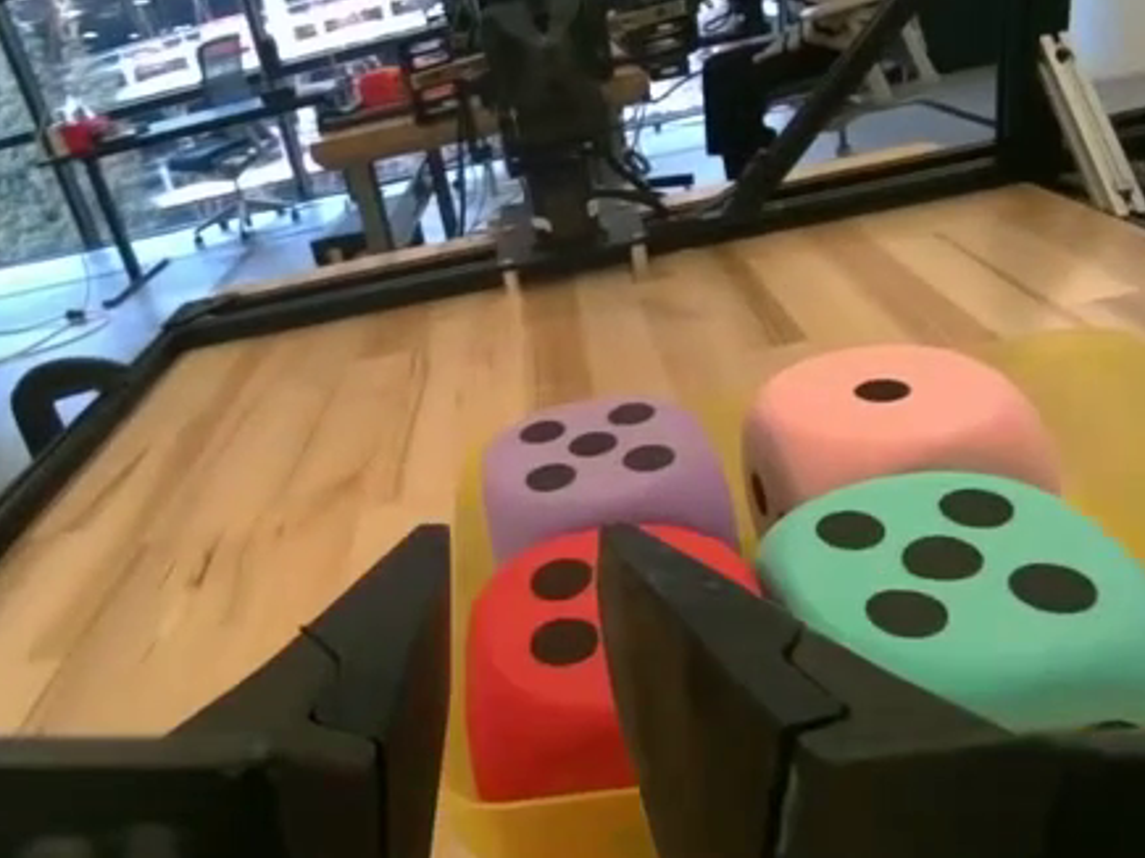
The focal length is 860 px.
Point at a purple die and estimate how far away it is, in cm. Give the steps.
Location: (604, 461)
Endpoints: (482, 485), (721, 469)
Size in pixels = sqrt((721 - 482)^2 + (485 - 469)^2) = 240 px
Physical size ≈ 7.9 cm
Distance = focal length * physical size / size in pixels = 860 * 7.9 / 240 = 28.3 cm
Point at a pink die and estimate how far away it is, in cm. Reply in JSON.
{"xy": [890, 409], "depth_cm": 27.4}
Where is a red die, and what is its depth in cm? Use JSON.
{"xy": [546, 751], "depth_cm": 19.4}
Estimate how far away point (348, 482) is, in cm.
48.7
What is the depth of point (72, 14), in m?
4.336
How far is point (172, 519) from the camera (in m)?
0.496
